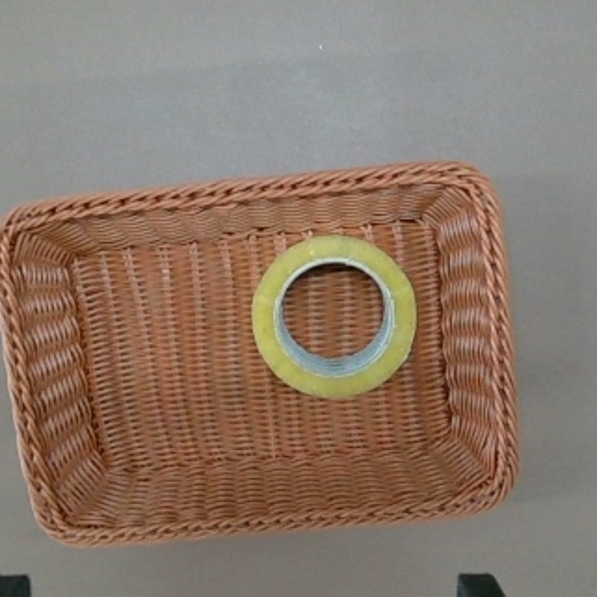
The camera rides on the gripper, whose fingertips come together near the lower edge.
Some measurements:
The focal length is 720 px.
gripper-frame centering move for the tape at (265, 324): left: 0.9 cm and up: 2.9 cm
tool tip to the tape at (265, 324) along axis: 33.1 cm
